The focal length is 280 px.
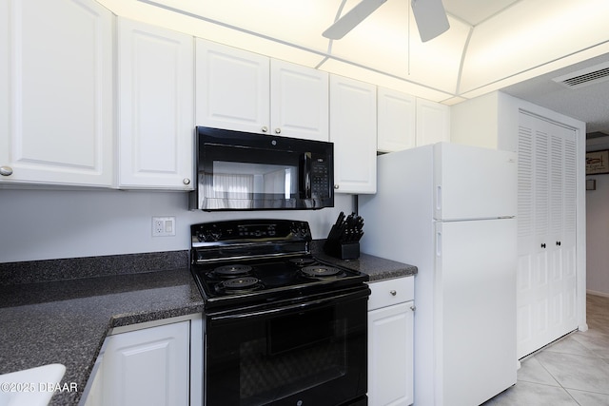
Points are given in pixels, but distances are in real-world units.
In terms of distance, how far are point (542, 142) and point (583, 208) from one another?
108 cm

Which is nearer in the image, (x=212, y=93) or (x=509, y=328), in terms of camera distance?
(x=212, y=93)

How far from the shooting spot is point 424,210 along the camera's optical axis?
1.69m

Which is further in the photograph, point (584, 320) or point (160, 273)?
point (584, 320)

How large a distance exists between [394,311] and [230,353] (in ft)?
3.17

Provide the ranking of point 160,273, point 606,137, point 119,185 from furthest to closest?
point 606,137 → point 160,273 → point 119,185

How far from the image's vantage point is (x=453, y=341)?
1.64 meters

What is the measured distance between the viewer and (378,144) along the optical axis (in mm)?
2062

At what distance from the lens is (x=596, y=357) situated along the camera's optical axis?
242 cm

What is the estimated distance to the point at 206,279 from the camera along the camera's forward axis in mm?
1416

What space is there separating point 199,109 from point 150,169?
390 mm

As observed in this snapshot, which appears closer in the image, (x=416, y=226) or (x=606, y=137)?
(x=416, y=226)

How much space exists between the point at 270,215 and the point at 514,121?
6.71 ft

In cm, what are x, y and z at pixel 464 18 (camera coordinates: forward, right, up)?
(185, 104, 120)

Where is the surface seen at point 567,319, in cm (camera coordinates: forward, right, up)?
(280, 258, -115)

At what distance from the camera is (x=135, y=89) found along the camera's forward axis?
1340mm

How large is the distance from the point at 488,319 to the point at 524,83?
1.64 m

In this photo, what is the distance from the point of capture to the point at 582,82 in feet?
6.50

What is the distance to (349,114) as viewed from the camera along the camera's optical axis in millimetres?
1924

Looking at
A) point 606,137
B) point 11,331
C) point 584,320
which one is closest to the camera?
point 11,331

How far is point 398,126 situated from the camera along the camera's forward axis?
215cm

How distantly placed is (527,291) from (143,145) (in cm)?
303

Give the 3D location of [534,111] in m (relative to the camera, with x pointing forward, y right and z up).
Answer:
(2.41, 1.94, 0.77)
